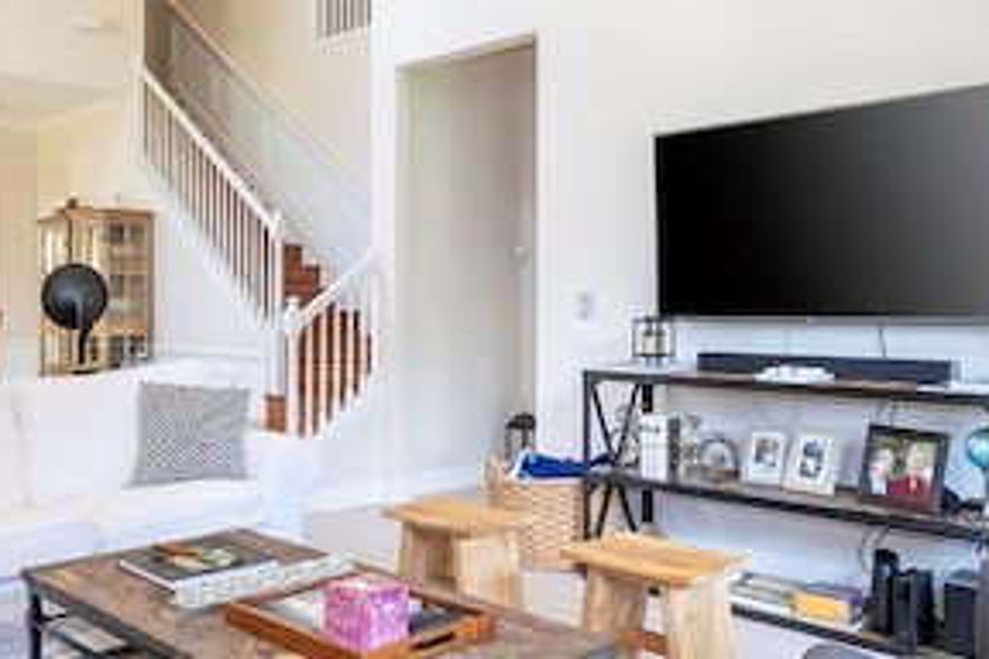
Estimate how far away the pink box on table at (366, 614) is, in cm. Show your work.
Opposite edges: (322, 614), (410, 614)
Physical size ≈ 17.3 cm
Apparent size = 410 - 322 = 88 px
Focal length ≈ 1010 px
Distance from the camera = focal length × physical size / apparent size = 1010 × 17.3 / 88 = 198.6 cm
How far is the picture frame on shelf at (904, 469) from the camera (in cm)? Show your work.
Opposite edges: (862, 463), (944, 473)
Physical size ≈ 27.7 cm
Apparent size = √((944 - 862)² + (473 - 463)²) = 83 px
Distance from the camera = focal length × physical size / apparent size = 1010 × 27.7 / 83 = 337.1 cm
